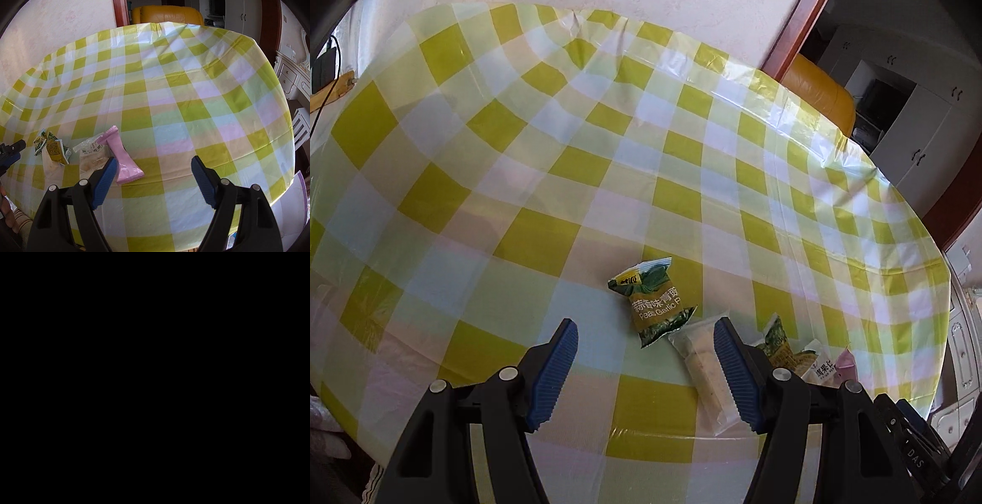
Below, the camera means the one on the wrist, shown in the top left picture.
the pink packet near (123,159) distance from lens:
0.147 meters
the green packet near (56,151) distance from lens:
0.140 meters
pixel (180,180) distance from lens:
0.145 meters
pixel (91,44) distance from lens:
0.360 meters
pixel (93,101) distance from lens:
0.272 meters
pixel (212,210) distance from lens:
0.112 meters
